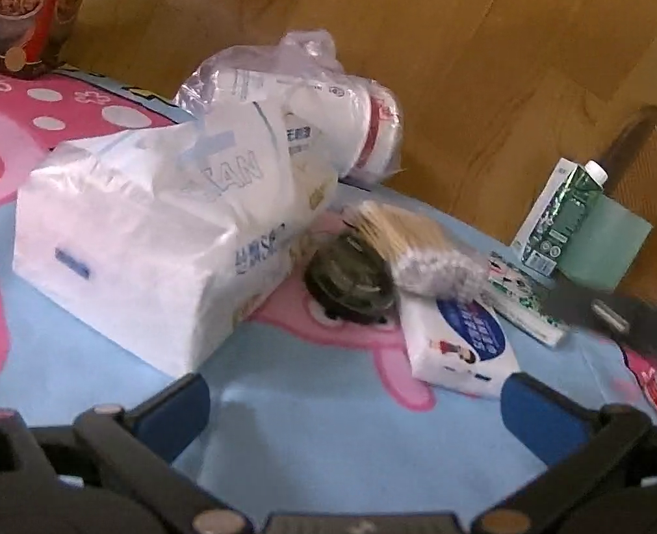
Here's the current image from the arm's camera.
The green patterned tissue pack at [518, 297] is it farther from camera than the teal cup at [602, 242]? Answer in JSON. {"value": false}
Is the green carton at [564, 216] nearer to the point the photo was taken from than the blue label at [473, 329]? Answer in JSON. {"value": false}
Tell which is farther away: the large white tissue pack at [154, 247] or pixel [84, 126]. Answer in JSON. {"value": "pixel [84, 126]"}
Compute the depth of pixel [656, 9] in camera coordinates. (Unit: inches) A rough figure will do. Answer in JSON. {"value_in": 15}
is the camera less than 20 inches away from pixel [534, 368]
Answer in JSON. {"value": true}
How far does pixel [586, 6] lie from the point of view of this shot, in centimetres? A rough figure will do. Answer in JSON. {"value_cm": 39}
